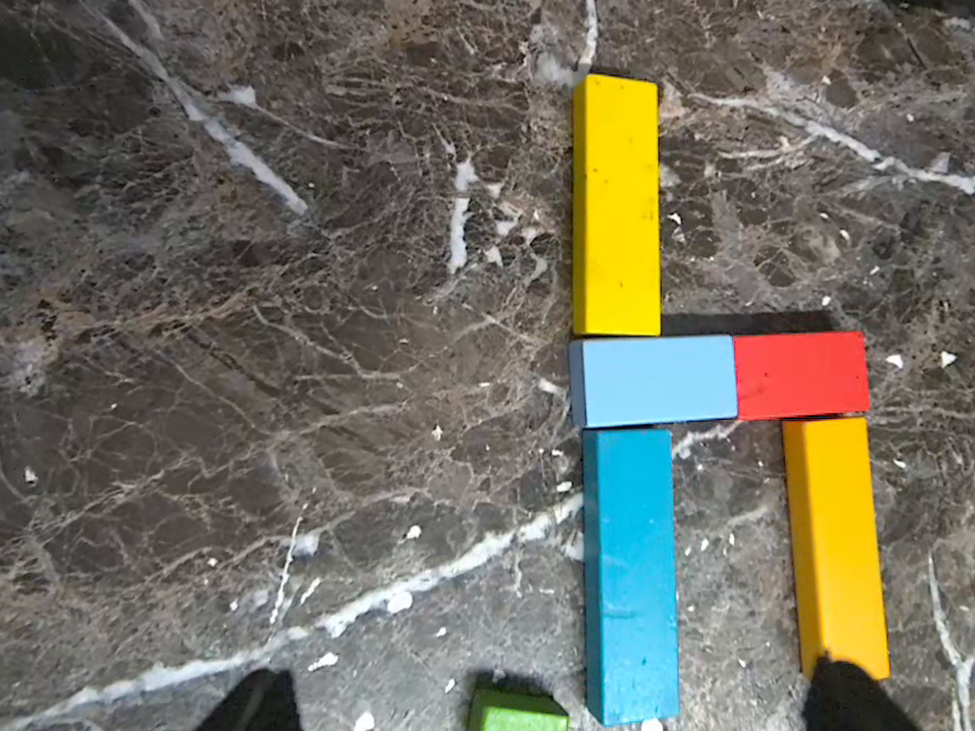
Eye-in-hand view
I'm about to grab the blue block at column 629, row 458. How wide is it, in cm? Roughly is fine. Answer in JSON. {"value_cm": 3}
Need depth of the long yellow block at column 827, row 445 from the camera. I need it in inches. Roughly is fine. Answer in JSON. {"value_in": 11}
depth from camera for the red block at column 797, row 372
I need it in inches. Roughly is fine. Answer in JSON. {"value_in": 11}
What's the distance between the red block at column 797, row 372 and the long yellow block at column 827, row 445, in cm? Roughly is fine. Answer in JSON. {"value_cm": 3}
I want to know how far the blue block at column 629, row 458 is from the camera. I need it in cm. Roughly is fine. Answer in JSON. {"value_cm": 26}
